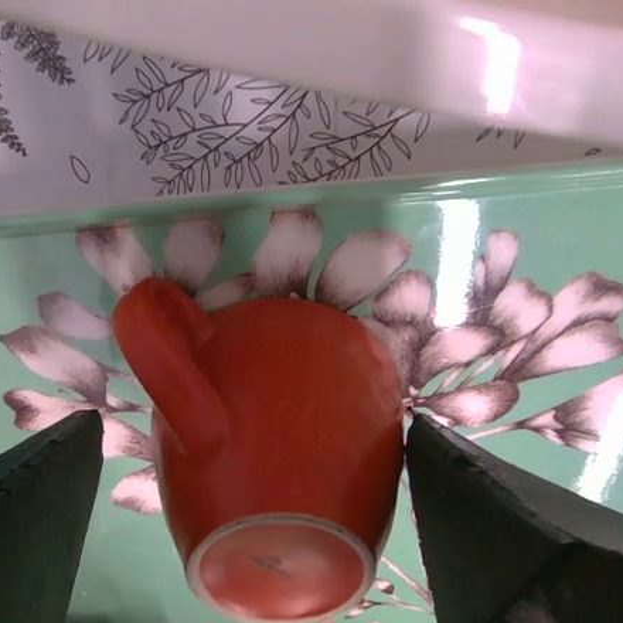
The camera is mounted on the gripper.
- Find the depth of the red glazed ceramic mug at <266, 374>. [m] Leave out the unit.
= 0.128
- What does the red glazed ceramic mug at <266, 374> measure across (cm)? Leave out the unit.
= 5.8
